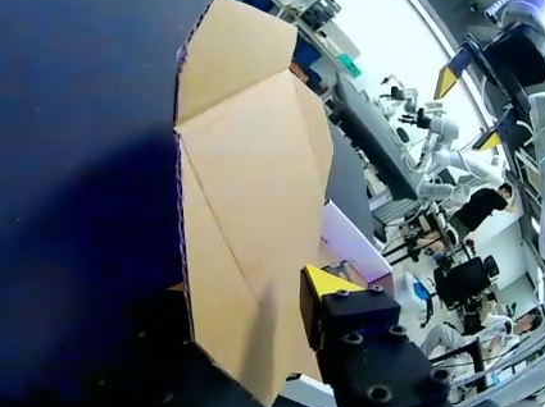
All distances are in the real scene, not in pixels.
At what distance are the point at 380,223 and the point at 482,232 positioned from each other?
4.801 meters

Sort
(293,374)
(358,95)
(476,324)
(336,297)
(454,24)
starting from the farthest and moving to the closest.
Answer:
(476,324)
(454,24)
(358,95)
(293,374)
(336,297)

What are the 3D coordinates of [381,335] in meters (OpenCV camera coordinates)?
(0.035, 0.044, 0.075)

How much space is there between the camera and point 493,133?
23.7 centimetres

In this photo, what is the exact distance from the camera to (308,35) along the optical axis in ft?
12.116

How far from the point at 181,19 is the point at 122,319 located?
445mm

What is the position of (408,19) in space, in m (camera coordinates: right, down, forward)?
(2.397, -3.075, 3.430)

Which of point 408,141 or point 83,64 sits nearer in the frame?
point 83,64

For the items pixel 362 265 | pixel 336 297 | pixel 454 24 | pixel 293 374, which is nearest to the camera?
pixel 336 297

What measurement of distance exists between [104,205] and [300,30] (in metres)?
4.503

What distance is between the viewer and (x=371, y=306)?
0.082m

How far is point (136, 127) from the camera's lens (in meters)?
0.190

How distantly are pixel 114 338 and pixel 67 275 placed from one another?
4.0 cm

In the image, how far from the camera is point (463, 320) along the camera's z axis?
12.391 feet

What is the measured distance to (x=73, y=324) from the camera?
9.6 centimetres

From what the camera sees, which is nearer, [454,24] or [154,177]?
[154,177]

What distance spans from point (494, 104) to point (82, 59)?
554.8 centimetres

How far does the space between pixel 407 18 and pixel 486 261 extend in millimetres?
4048

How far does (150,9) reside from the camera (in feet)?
0.985

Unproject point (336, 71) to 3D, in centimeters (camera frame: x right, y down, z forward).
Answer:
(108.3, -217.7, 401.8)

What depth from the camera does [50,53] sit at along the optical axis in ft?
0.467

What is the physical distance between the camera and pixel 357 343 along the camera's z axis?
71mm

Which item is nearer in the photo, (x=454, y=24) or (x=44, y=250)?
(x=44, y=250)
